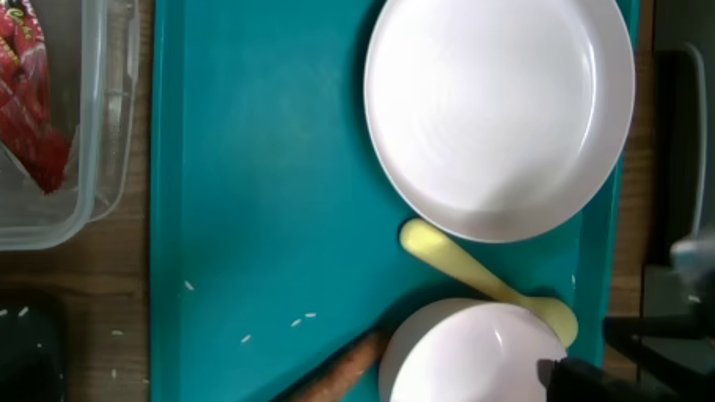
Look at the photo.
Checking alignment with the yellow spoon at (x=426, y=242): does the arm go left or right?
Right.
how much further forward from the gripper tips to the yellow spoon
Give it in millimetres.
203 mm.
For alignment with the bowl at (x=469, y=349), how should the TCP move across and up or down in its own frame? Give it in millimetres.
Right by 111 mm; down by 171 mm.
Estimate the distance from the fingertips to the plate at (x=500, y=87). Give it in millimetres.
285 mm.
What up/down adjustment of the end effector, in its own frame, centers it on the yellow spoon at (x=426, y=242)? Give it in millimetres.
Down by 95 mm.
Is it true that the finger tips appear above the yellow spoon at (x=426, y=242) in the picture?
No.
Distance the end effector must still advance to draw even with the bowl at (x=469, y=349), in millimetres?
192 mm.
